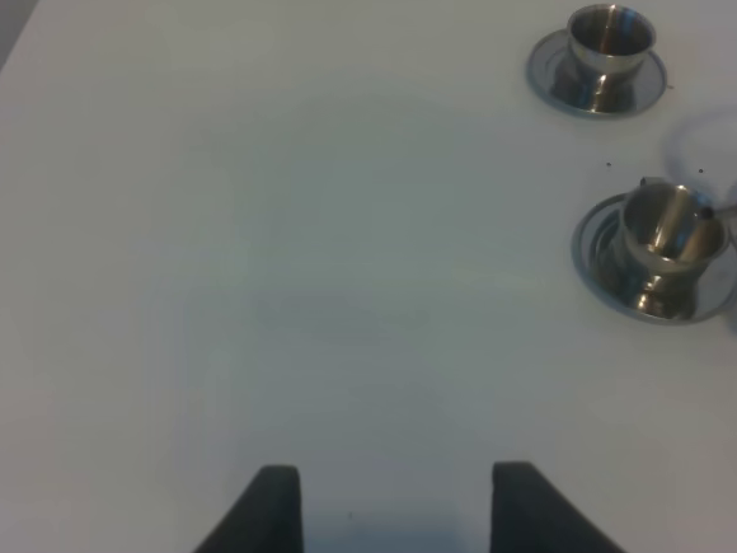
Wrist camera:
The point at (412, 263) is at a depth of 371 millimeters.
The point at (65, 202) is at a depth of 392 millimeters.
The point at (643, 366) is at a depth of 339 millimeters.
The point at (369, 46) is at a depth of 468 millimeters.
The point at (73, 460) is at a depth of 310 millimeters.
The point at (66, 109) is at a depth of 432 millimeters.
